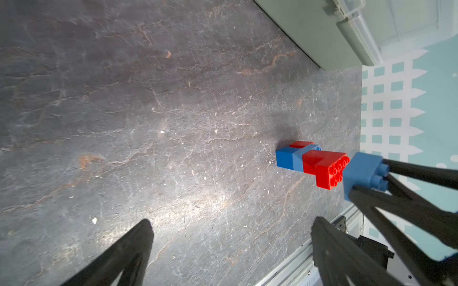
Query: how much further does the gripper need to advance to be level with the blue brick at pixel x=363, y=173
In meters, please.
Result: About 0.046 m.
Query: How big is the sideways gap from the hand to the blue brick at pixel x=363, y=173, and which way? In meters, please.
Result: 0.112 m to the right.
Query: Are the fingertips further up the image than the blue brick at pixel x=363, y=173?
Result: No.
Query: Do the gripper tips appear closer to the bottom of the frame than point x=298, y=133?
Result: Yes.
